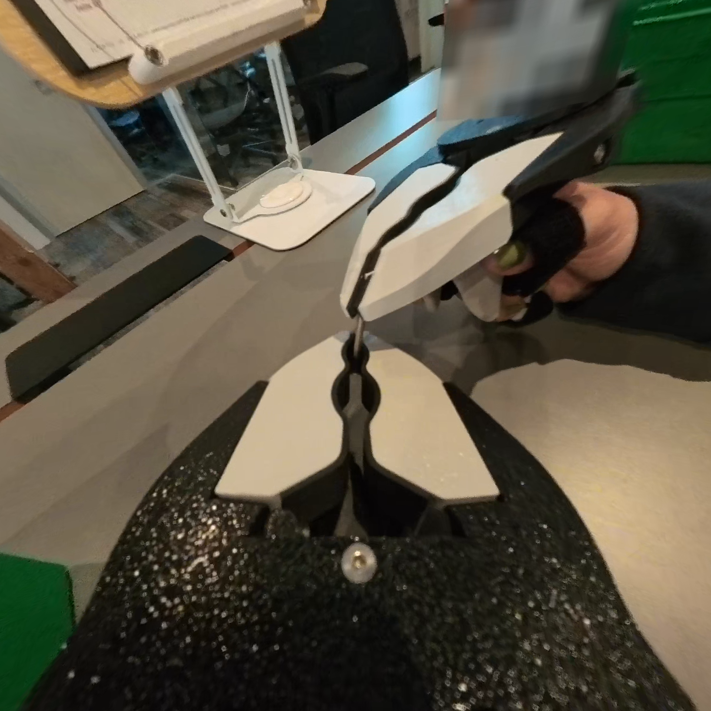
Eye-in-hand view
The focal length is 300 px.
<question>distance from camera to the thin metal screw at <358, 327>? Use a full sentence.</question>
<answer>The z-distance from the camera to the thin metal screw at <358, 327> is 11.3 centimeters.</answer>
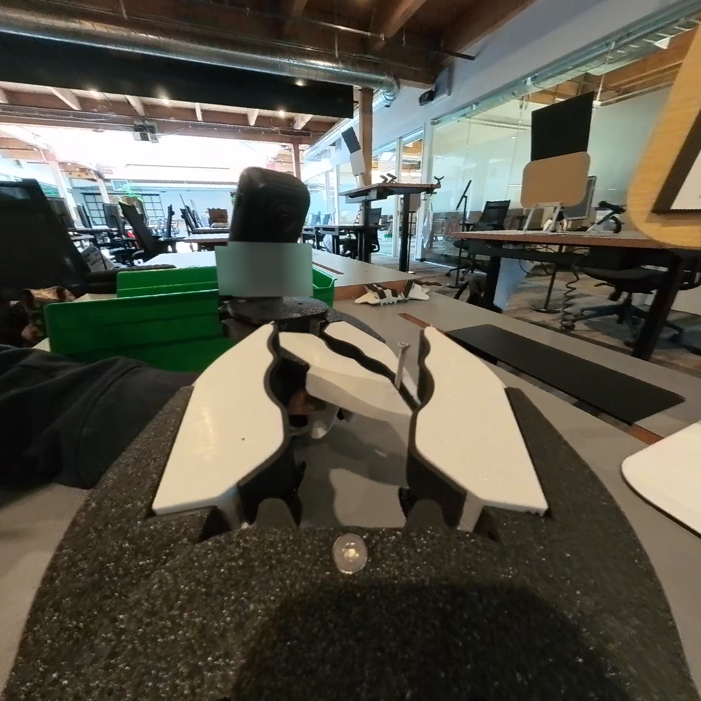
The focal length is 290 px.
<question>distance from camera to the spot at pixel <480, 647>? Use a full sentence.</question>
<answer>The z-distance from the camera to the spot at pixel <480, 647> is 3.9 centimeters.</answer>
